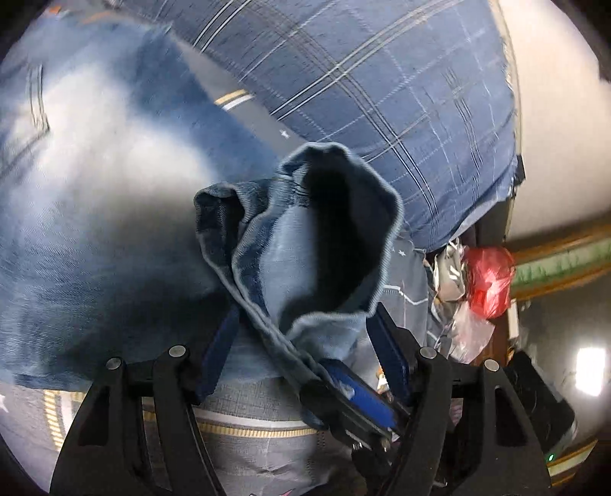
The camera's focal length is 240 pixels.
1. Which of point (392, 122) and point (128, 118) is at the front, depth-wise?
point (128, 118)
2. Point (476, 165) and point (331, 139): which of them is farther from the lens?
point (476, 165)
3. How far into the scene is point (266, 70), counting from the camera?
23.0 cm
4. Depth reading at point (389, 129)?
32.3 cm
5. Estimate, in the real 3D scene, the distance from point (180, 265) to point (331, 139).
30.3 cm
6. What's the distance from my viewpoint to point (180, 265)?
12.8 cm
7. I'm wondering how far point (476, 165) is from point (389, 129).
28.4 cm
